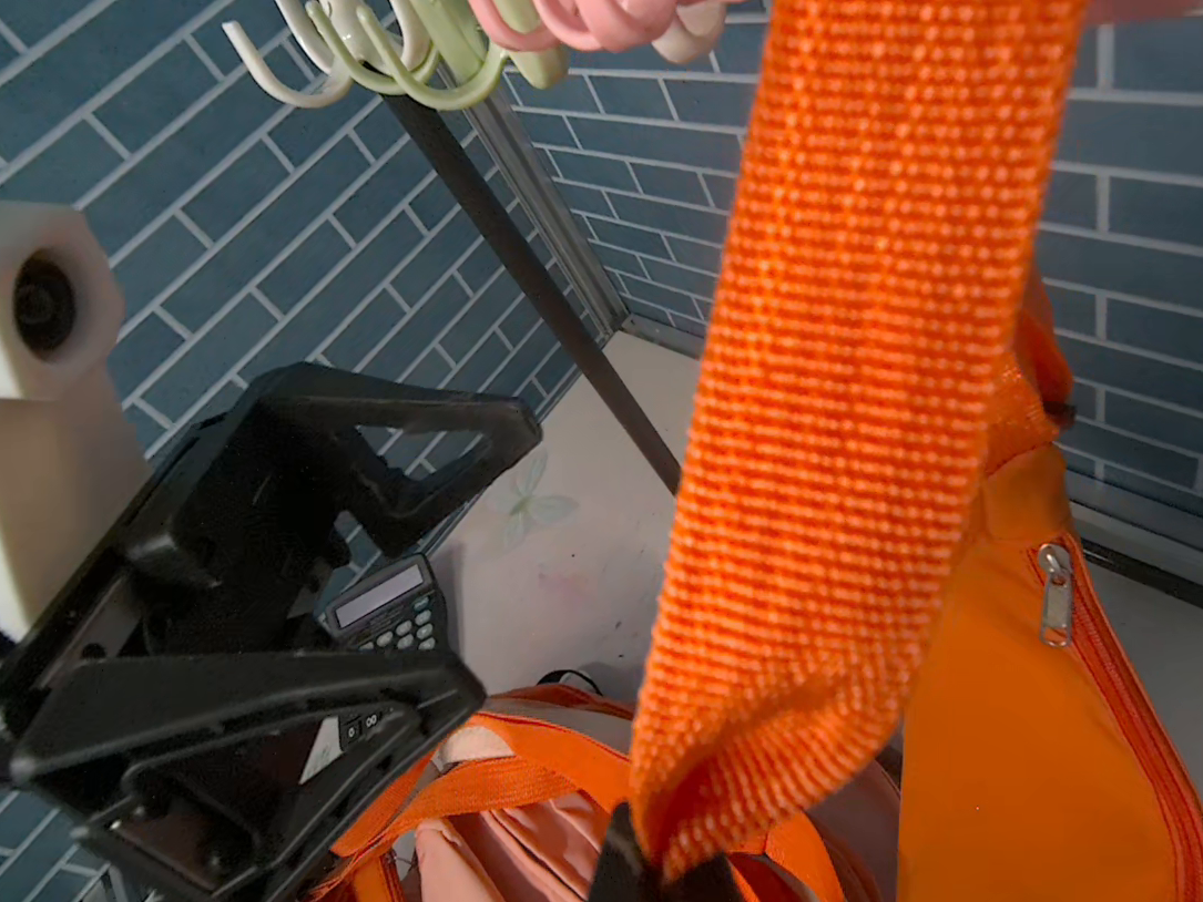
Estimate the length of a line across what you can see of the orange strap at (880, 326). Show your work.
Actual size ~ 2.9 cm
Edges: (716, 292), (1013, 355)
Size in pixels = sqrt((1013 - 716)**2 + (355 - 292)**2) = 304 px
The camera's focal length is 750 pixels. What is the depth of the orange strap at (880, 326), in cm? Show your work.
Depth = focal length * actual size / size in pixels = 750 * 2.9 / 304 = 7.2 cm
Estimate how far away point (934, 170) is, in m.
0.067
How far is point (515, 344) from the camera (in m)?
0.864
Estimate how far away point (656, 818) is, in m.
0.082
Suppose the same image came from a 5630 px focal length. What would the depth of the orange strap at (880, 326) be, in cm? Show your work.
Depth = focal length * actual size / size in pixels = 5630 * 2.9 / 304 = 53.7 cm
